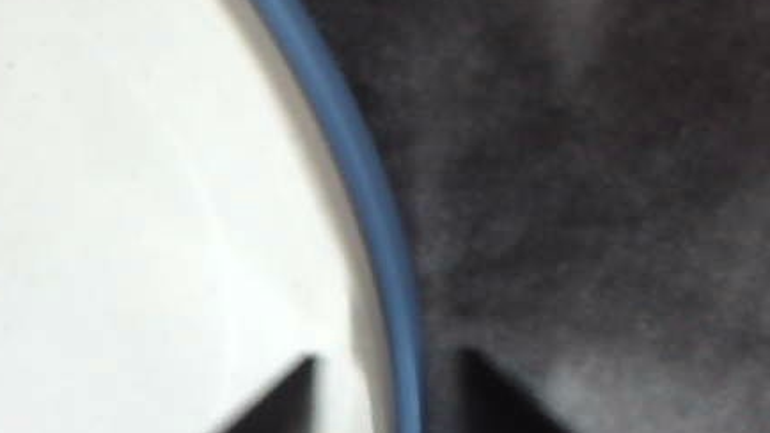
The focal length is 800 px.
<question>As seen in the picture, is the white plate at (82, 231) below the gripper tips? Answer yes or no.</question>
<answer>no</answer>
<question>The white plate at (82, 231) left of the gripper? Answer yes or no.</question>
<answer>yes</answer>
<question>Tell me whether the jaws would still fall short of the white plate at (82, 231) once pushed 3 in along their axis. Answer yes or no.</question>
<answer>no</answer>
